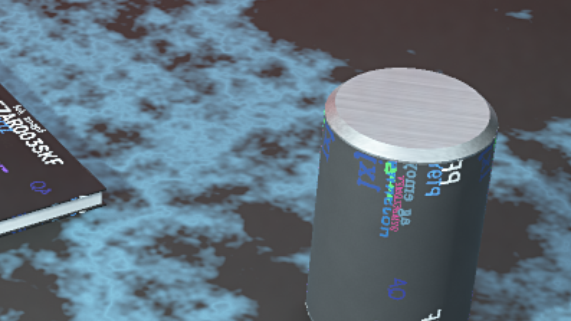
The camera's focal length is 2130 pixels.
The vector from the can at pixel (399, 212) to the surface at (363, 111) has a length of 4.6 cm.
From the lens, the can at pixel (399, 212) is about 89.7 cm away.
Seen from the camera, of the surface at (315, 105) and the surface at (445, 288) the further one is the surface at (315, 105).
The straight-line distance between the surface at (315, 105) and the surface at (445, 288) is 21.9 cm.
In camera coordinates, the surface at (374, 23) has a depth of 119.9 cm.
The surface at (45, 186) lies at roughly 102.0 cm from the camera.
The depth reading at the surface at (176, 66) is 114.3 cm.
